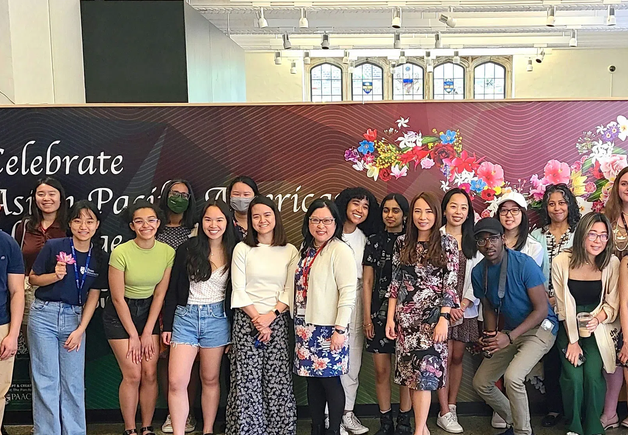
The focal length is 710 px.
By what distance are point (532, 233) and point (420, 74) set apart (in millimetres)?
11592

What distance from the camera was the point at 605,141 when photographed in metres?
4.59

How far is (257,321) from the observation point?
4.07 meters

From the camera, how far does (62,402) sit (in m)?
4.35

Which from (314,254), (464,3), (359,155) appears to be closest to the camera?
(314,254)

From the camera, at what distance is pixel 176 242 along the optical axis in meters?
4.44

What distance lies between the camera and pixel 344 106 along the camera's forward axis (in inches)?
190

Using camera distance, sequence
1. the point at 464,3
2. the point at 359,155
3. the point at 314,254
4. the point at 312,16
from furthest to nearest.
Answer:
the point at 312,16 > the point at 464,3 > the point at 359,155 > the point at 314,254

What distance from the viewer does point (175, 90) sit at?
290 inches

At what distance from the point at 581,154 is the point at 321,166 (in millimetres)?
1760

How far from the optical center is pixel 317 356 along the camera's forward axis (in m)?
4.01

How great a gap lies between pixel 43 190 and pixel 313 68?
11.1 meters

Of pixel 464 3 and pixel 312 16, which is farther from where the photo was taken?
pixel 312 16

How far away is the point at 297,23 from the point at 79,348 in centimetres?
749

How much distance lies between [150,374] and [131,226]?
2.90 feet

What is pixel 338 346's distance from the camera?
395cm

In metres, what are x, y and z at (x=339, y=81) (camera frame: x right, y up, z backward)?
(0.58, 2.97, -15.45)

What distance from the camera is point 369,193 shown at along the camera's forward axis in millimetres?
4320

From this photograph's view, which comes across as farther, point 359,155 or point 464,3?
point 464,3

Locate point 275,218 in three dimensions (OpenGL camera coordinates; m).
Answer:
(-0.21, -0.01, -4.15)

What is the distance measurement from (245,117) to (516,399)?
8.26 ft

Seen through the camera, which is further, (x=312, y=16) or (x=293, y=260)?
(x=312, y=16)

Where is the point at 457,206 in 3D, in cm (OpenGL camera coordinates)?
(84, 6, -406)
